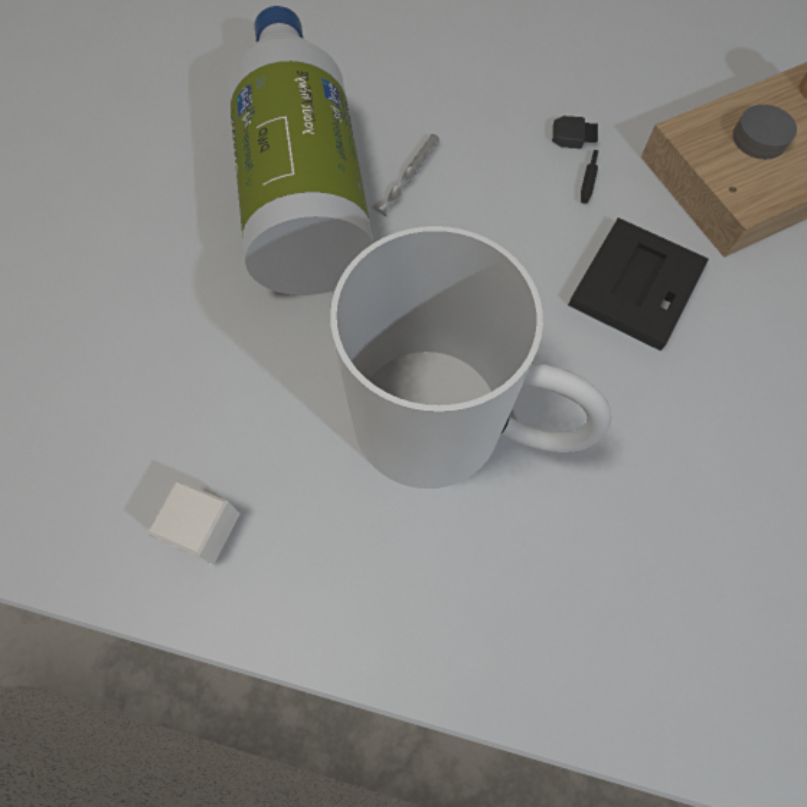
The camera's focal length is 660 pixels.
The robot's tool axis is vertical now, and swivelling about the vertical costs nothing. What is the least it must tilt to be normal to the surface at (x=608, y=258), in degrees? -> 0
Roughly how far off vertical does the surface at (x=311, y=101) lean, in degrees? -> 67
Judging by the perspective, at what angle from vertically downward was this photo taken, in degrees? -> 23
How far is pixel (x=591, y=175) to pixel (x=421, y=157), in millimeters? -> 107
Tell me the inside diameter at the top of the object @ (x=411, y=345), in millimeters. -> 77
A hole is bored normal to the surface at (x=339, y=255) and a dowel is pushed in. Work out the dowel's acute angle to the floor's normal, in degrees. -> 90
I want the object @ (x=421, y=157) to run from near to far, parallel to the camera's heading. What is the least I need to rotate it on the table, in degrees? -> 29
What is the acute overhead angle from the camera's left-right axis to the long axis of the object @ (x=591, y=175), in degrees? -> 74
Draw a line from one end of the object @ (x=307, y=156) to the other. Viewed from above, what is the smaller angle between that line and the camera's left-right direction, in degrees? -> 80
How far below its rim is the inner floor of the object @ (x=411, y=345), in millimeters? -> 105
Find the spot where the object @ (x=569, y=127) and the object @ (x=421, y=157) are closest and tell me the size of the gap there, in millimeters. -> 73
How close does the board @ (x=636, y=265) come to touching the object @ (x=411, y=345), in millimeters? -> 69
